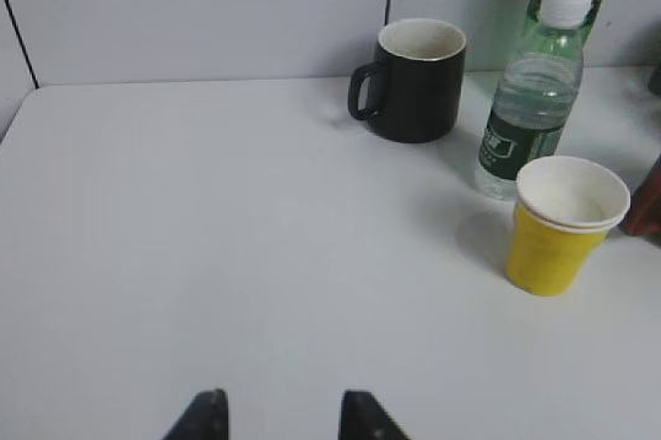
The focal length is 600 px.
Measure the yellow cup for me, longest side. Use centimeters. Tell me briefly.
About 10 centimetres.

What is the depth value of the yellow cup? Use centimeters. Tell me briefly.
It's about 39 centimetres away.

